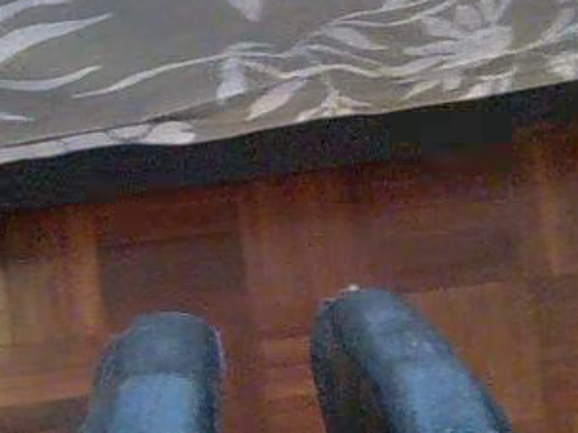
Operator: Does the camera see point (x=337, y=245) from a shorter distance than point (x=42, y=65)?
[1] No
[2] Yes
Robot: 1
Operator: Does the camera see point (x=77, y=371) from a shorter distance than point (x=265, y=105)?
[1] Yes
[2] No
Robot: 2
Operator: Does the camera see point (x=210, y=350) from a shorter distance than point (x=438, y=268)?
[1] No
[2] Yes
Robot: 2
